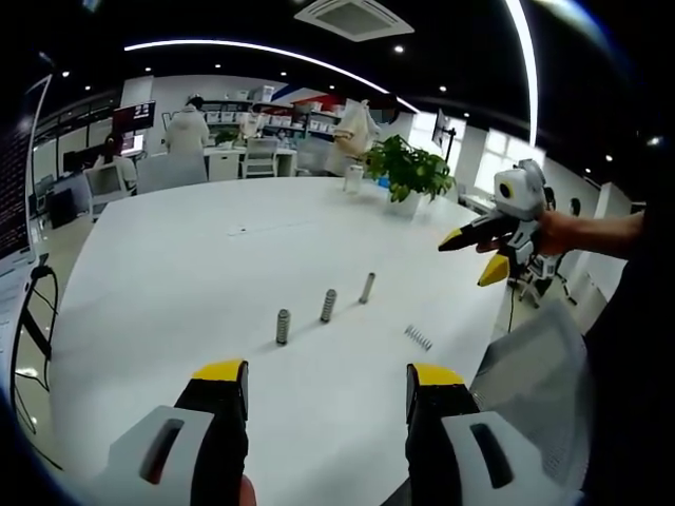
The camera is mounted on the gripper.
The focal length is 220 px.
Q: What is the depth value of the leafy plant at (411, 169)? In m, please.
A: Approx. 0.759 m.
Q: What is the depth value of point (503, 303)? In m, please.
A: Approx. 1.966 m.
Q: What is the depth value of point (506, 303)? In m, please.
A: Approx. 1.973 m.
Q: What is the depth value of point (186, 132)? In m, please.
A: Approx. 1.621 m.
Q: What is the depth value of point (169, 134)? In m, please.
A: Approx. 1.565 m.
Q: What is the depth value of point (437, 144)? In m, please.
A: Approx. 1.859 m.
